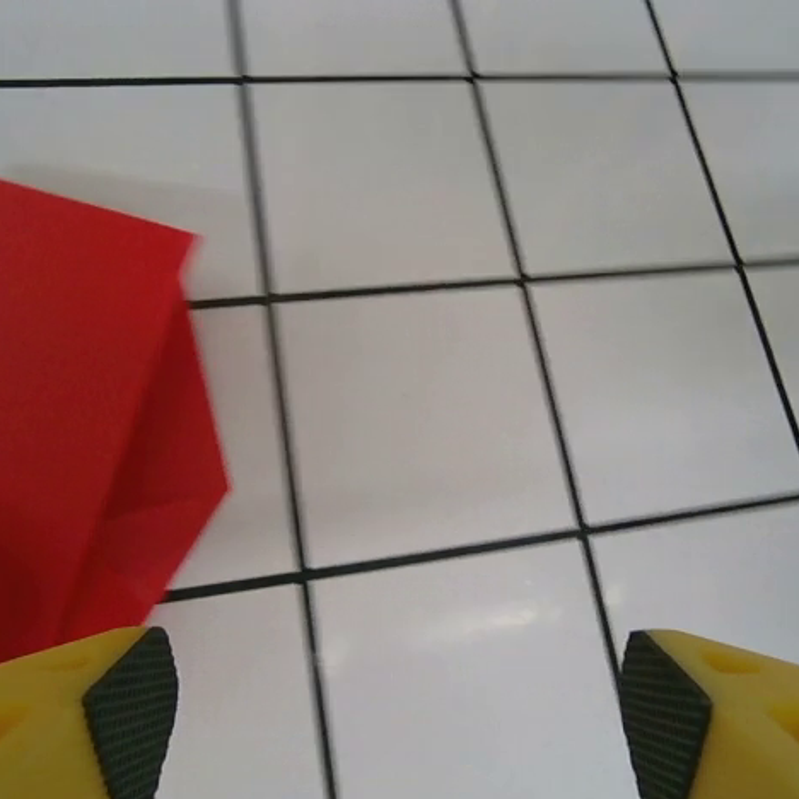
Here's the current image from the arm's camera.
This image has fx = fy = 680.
Query: whats the distance to the red paper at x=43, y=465 from the gripper fingers
No need to be exact.
Result: 14cm
